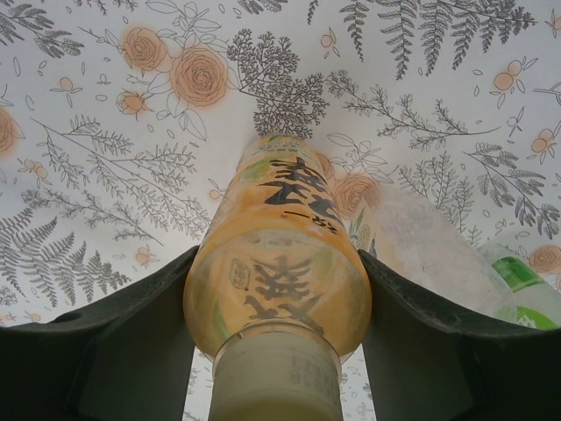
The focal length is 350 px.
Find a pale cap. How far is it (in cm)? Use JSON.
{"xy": [276, 381], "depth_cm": 7.4}
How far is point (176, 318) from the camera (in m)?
0.104
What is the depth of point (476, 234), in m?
0.285
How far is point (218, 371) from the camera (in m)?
0.085
